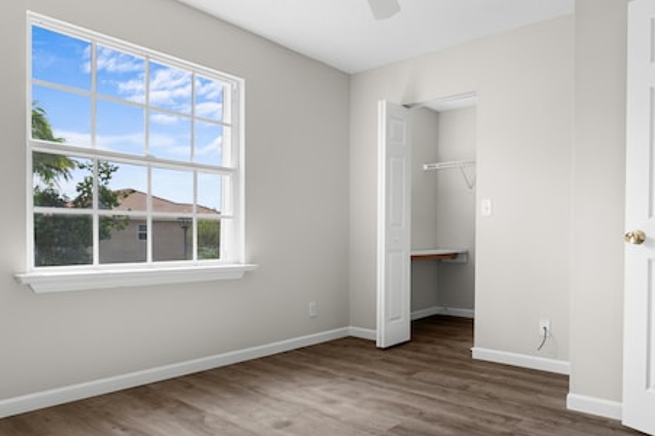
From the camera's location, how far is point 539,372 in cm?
322

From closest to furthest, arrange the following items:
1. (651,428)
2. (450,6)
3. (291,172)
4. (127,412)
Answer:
1. (651,428)
2. (127,412)
3. (450,6)
4. (291,172)

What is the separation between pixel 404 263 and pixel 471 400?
178 cm

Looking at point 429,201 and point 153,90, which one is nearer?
point 153,90

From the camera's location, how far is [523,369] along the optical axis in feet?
10.9

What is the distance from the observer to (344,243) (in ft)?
15.4

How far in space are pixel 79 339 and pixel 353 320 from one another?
250cm

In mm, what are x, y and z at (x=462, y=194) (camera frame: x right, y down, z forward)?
(1766, -310, 5828)

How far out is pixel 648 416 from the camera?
205 cm

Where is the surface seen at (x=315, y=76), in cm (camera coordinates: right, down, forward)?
(-9, -133, 445)

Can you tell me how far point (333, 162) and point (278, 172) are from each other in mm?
723

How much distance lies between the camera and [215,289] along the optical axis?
3613mm

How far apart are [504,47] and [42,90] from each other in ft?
10.6

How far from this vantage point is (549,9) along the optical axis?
323 centimetres

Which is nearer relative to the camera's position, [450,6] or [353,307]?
[450,6]

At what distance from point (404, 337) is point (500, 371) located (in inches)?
45.5

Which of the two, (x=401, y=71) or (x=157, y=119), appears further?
(x=401, y=71)

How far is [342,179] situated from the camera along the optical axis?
4.68 metres

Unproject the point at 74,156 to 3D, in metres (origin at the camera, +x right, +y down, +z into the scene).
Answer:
(-1.52, -0.37, 3.02)

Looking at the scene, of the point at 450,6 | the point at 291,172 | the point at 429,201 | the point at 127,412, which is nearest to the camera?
the point at 127,412

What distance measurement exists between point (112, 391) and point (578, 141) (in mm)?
3228

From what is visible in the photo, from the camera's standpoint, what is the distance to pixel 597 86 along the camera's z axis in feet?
8.09

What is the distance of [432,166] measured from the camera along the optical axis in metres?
5.23
